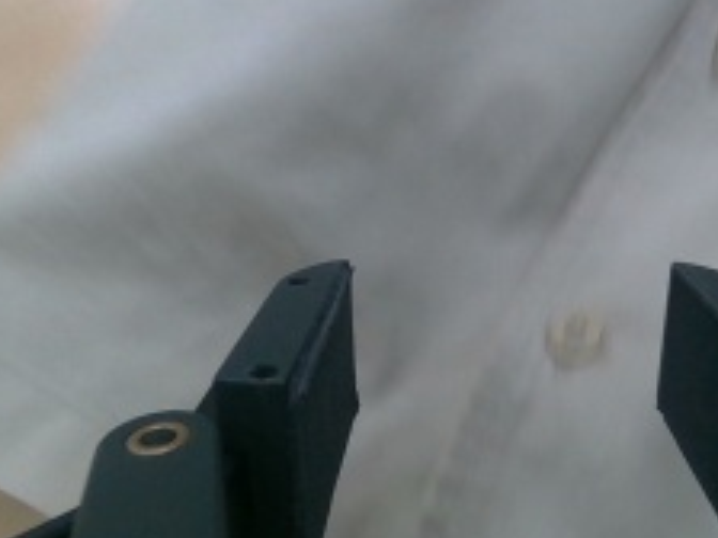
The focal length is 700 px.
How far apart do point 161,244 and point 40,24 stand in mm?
100

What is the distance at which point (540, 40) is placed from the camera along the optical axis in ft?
0.56

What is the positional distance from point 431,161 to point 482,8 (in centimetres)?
4.4

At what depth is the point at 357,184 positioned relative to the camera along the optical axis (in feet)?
0.54

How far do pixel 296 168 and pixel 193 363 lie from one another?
50 millimetres

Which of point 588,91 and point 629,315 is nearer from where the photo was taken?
point 629,315

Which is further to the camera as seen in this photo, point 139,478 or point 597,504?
point 597,504

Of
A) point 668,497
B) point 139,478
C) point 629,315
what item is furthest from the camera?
point 629,315

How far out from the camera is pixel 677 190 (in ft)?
0.52

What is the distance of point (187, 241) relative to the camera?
164mm

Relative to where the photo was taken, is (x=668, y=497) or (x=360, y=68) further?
(x=360, y=68)

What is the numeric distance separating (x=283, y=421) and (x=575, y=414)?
0.07m

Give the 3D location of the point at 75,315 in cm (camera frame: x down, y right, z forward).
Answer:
(1.0, -6.0, 15.8)

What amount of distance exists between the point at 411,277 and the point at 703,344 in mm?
77

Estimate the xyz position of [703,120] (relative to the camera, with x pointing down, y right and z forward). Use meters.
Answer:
(-0.038, 0.087, 0.165)

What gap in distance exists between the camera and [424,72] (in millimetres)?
171

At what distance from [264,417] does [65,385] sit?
0.291 ft

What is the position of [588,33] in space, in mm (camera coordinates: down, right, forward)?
(-60, 58, 172)

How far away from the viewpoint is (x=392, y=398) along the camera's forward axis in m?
0.13

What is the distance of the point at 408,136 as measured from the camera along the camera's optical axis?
0.550ft

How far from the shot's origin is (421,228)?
16.1 centimetres

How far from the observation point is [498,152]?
0.17 meters

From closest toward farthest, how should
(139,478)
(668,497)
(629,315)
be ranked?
1. (139,478)
2. (668,497)
3. (629,315)
